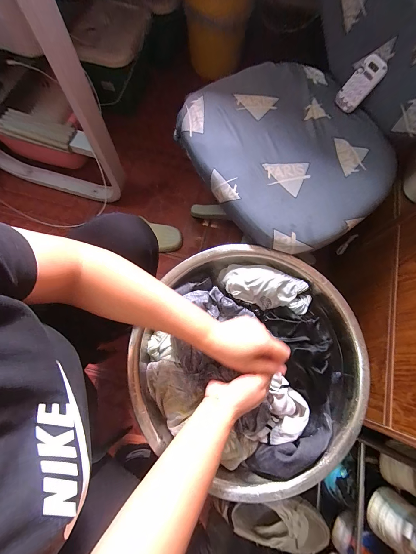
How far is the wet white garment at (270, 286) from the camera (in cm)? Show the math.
Edges: (220, 270), (308, 306)
True size ≈ 17.3 cm
Size in the image = sqrt((308 - 220)^2 + (306 - 270)^2) = 95 px
Focal length ≈ 250 px
Depth = focal length * true size / size in the image = 250 * 17.3 / 95 = 45.5 cm
